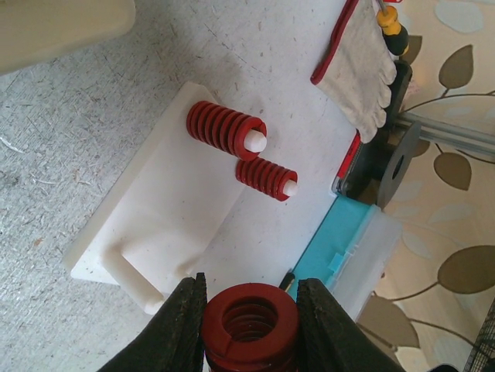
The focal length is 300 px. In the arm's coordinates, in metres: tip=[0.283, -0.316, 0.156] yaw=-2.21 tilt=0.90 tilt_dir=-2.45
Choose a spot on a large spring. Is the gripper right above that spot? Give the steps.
Large spring: pixel (234, 132)
Going straight down, the gripper lands at: (254, 295)
Gap right in the image ≈ 0.086 m, ignoring height (the point only appears left of the landing spot because of the viewpoint)
Gap up in the image ≈ -0.002 m
Image right, in the arm's axes = (cos(yaw), sin(yaw)) = (cos(-2.21), sin(-2.21)) = (-0.597, -0.803)
Image up, in the arm's axes = (-sin(yaw), cos(yaw)) = (0.803, -0.597)
Move = gap right × image right + gap up × image up = 0.086 × (-0.597, -0.803) + (-0.002) × (0.803, -0.597) = (-0.053, -0.068) m
Target = tip + move = (0.283, -0.316) + (-0.053, -0.068) = (0.230, -0.384) m
Distance to move = √((-0.053)² + (-0.068)²) = 0.086 m
Lined up (within 0.02 m)? 0.086 ≥ 0.02, so no
